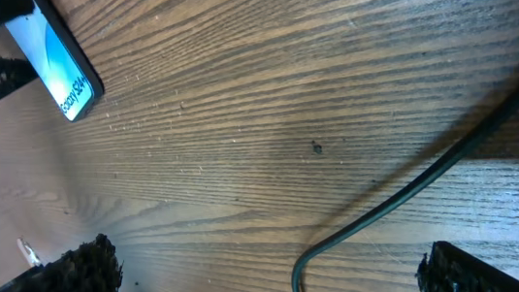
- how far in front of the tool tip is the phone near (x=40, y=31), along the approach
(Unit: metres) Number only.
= 0.164
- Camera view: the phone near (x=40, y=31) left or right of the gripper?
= left
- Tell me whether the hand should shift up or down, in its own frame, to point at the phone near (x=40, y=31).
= up
